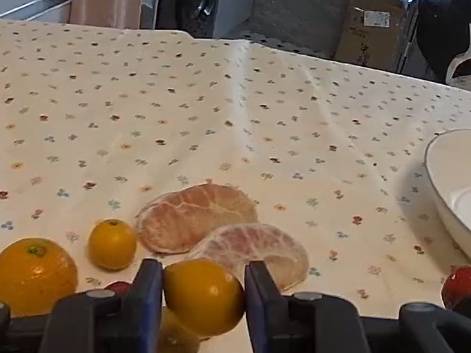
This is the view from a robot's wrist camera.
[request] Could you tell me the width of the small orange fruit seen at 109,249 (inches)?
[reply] Just about 1.0 in.
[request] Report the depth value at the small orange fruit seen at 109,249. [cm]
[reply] Depth: 25.2 cm.
